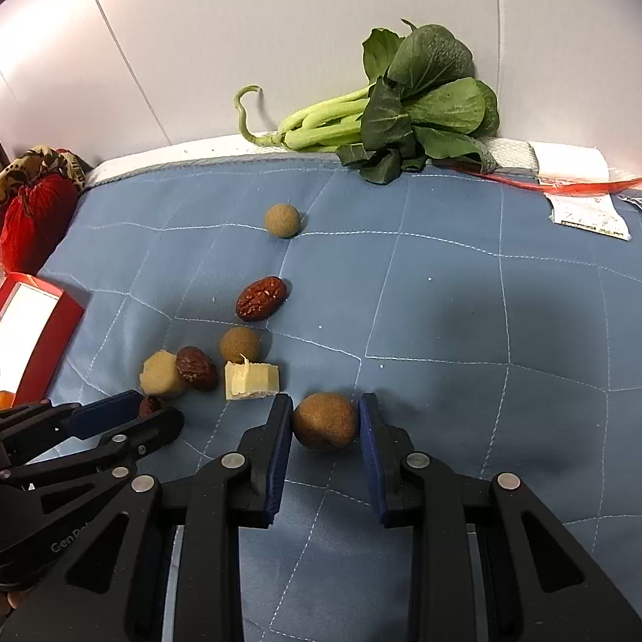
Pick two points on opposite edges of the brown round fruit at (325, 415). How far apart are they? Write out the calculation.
Physical size ≈ 2.3 cm
Edge pixels: (325, 392), (325, 450)
Apparent size = 450 - 392 = 58 px
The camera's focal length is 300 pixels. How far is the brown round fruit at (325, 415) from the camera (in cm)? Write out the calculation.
Distance from the camera = focal length × physical size / apparent size = 300 × 2.3 / 58 = 11.9 cm
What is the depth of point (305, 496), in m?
0.12
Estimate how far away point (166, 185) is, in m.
0.27
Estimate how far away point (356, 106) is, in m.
0.20
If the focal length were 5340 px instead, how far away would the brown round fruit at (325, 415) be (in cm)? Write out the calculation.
Distance from the camera = focal length × physical size / apparent size = 5340 × 2.3 / 58 = 211.8 cm
